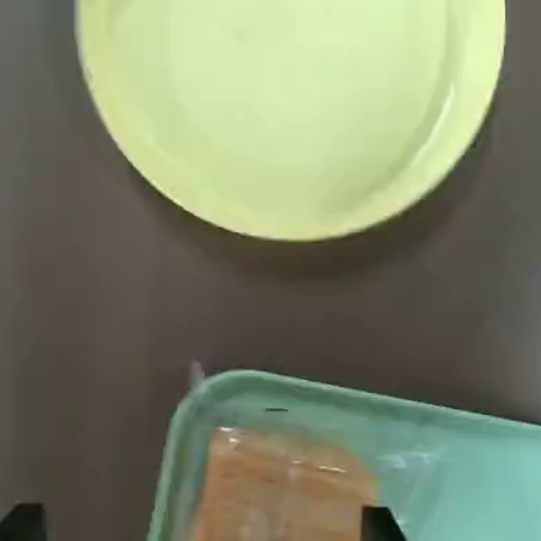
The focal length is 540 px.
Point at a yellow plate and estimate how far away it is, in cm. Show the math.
Pixel: (288, 98)
Endpoints: (103, 121), (483, 121)
Apparent span = 483 - 103 = 380 px
Physical span ≈ 16.8 cm
Distance = focal length * physical span / apparent span = 540 * 16.8 / 380 = 23.9 cm
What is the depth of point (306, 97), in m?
0.248
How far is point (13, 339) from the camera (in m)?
0.256
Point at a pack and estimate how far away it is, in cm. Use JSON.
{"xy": [274, 532], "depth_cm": 21.8}
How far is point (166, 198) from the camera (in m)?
0.254
